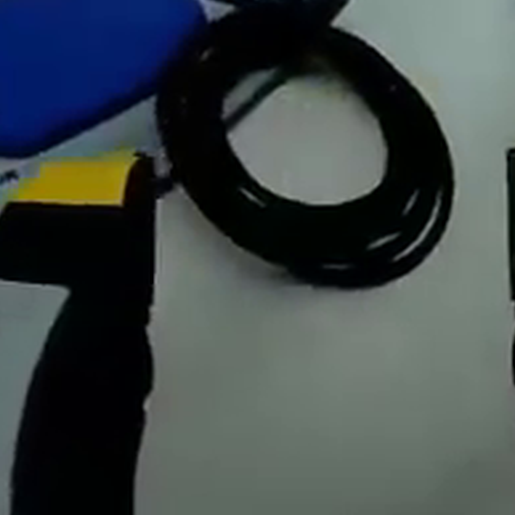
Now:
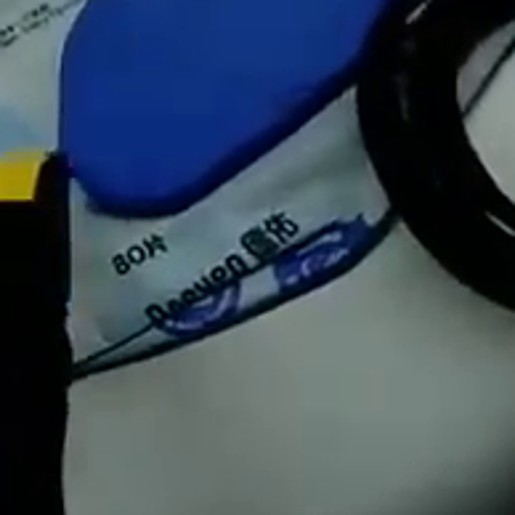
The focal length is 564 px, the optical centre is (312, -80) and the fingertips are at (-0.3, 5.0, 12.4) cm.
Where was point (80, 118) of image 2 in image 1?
out of view
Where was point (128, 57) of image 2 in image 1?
[8, 49]
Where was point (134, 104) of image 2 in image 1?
[7, 80]
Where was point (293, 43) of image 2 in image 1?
[116, 58]
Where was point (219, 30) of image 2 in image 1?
[70, 41]
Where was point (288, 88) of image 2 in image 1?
[110, 87]
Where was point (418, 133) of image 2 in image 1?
[194, 125]
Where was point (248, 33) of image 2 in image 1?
[89, 46]
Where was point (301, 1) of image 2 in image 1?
[127, 32]
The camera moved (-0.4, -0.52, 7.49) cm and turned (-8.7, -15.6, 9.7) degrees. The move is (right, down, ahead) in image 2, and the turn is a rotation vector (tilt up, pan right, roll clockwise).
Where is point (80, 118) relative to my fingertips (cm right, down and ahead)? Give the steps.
Same point in image 1: out of view, so can't triangulate
Estimated depth ≈ 13.5 cm
Right of the camera ≈ -6.2 cm
Down from the camera ≈ 5.3 cm
Offset = (right, down, depth) − fingertips = (-6.2, 5.3, 13.5) − (-0.3, 5.0, 12.4) = (-5.9, 0.3, 1.1) cm
If I closed now, would that point be between the fingertips? no
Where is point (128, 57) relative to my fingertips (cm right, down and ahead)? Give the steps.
Same point in image 1: (8, 49)
Lens distortion: too large to triangulate
Estimated depth ≈ 14.7 cm
Right of the camera ≈ -5.1 cm
Down from the camera ≈ 3.8 cm
Offset = (right, down, depth) − fingertips = (-5.1, 3.8, 14.7) − (-0.3, 5.0, 12.4) = (-4.8, -1.2, 2.3) cm
If I closed now, would that point be between the fingertips? no
